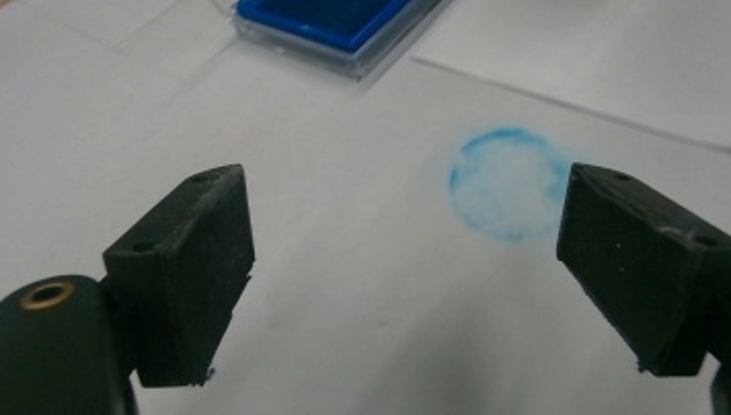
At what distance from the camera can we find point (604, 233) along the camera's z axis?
0.296ft

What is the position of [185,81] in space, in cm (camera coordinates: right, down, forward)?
(-9.3, -6.5, 23.7)

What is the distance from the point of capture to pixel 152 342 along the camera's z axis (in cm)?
7.6

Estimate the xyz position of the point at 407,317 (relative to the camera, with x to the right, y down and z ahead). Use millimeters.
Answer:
(13, 34, 137)

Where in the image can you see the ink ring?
[508,183]

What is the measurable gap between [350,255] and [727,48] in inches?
6.61

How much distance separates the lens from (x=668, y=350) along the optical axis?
7.5 cm

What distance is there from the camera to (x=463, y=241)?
14.8 centimetres

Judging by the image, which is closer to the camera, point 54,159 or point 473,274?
point 473,274

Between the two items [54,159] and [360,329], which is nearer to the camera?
[360,329]

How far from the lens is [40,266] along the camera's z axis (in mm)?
183

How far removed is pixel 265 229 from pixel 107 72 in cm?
16.3

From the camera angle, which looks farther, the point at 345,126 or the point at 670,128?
the point at 345,126

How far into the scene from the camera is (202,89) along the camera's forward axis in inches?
9.04

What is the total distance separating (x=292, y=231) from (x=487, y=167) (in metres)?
0.076

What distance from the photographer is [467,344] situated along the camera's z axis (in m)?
0.128

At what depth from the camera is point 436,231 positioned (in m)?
0.152
